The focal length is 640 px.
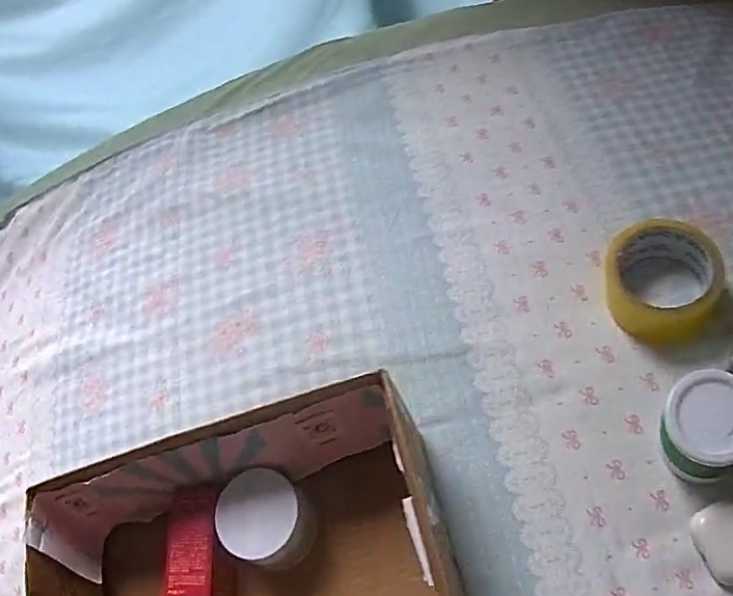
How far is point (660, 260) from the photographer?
49.2 cm

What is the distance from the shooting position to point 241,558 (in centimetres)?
42.1

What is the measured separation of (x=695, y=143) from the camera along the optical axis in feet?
1.787

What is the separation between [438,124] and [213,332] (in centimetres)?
30.6

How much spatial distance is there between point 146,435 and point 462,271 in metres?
0.316

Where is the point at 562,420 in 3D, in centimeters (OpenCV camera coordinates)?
(14.2, 8.8, 44.3)

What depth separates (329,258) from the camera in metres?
0.590

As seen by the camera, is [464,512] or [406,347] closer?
[464,512]

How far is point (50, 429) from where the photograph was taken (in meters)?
0.595

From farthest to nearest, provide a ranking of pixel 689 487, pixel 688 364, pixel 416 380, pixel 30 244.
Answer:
1. pixel 30 244
2. pixel 416 380
3. pixel 688 364
4. pixel 689 487

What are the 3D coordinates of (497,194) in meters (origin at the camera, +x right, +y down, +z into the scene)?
(0.117, -0.097, 0.574)

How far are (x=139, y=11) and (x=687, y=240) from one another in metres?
0.857

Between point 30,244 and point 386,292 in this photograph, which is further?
point 30,244

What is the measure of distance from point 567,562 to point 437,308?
0.752ft

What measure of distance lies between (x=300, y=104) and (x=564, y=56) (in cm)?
30.3

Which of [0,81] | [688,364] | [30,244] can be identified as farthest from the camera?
[0,81]

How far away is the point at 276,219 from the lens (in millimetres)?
640

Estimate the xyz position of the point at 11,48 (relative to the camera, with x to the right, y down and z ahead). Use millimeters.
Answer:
(-598, -432, 880)

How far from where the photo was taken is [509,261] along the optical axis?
1.739 feet

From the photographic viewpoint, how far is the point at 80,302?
67.8 centimetres

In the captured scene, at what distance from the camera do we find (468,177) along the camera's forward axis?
1.955ft

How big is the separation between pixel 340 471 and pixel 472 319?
160 millimetres

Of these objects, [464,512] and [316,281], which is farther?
[316,281]
